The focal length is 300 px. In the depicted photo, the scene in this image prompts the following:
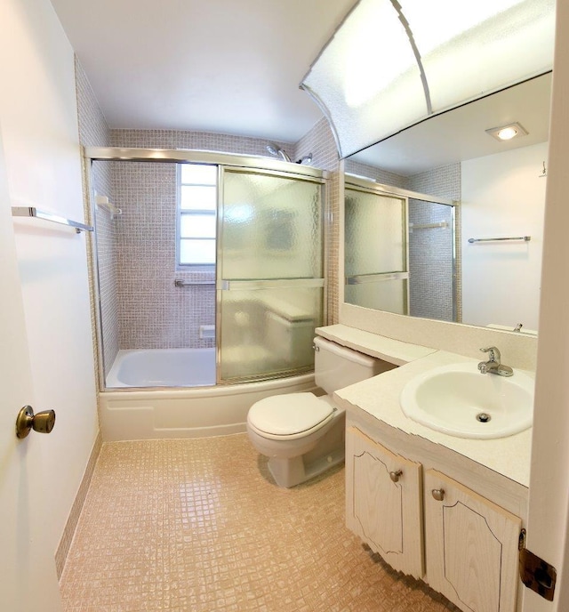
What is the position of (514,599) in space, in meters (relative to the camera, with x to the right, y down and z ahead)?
(0.53, 0.68, 0.70)

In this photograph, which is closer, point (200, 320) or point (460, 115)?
point (460, 115)

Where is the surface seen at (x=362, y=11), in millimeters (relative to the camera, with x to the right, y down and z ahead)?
(361, -1369, 1396)

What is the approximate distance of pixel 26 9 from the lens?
1156mm

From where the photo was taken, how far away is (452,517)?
797 mm

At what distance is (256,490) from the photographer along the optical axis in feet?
5.35

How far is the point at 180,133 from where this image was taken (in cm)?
274

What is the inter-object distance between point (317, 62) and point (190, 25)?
2.33ft

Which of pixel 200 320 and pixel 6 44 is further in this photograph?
pixel 200 320

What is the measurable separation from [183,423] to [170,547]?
85cm

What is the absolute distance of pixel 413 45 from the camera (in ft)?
4.71

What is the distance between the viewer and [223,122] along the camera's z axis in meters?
2.54

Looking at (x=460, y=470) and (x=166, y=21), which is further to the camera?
(x=166, y=21)

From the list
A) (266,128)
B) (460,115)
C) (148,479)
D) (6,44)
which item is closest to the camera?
(6,44)

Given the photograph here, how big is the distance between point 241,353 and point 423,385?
4.63ft

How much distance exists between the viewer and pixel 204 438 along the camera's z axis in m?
2.11

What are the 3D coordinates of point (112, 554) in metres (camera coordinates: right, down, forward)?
(-0.73, 1.05, 1.27)

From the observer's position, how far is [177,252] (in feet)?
9.68

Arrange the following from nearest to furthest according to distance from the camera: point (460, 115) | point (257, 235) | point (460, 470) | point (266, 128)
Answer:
point (460, 470), point (460, 115), point (257, 235), point (266, 128)

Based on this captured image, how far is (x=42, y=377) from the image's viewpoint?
1165 millimetres

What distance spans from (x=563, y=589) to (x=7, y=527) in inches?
34.9

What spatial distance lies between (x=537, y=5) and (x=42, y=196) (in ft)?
6.72

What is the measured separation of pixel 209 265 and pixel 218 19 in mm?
1934
